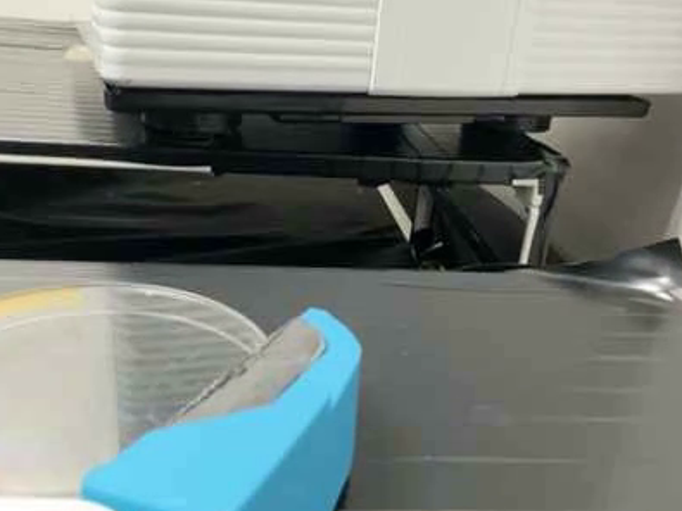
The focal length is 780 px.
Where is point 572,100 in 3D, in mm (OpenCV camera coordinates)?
(129, -87, 443)

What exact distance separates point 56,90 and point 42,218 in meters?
0.241

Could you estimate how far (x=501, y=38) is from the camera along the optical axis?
15.30 inches

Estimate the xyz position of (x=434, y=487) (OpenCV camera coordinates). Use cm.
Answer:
(2.0, 5.0, 16.8)

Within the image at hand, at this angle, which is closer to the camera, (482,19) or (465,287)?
(465,287)

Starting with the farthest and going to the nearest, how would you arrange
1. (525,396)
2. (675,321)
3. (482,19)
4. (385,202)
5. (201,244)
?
(385,202)
(201,244)
(482,19)
(675,321)
(525,396)

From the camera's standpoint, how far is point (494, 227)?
0.554 m

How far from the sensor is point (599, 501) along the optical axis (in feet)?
0.553

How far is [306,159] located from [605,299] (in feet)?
0.669

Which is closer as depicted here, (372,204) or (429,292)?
(429,292)

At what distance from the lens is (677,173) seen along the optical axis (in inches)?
18.75

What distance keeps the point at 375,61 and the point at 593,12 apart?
11.7cm

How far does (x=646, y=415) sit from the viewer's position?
0.202 m

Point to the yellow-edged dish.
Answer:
(19,399)

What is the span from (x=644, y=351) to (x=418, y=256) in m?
0.486

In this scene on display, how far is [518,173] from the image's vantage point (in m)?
0.439

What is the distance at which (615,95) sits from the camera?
0.454 metres

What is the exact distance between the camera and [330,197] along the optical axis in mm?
856
